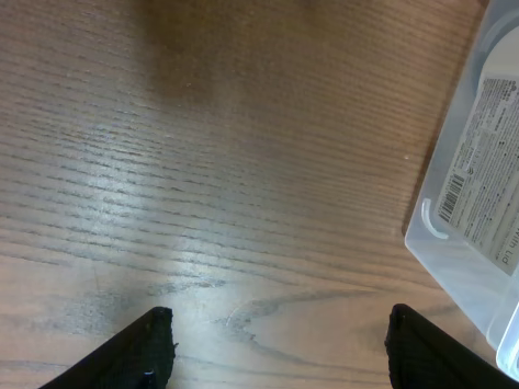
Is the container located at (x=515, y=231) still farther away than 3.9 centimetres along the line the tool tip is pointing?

Yes.

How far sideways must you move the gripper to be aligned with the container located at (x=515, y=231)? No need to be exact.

Right by 0.10 metres.

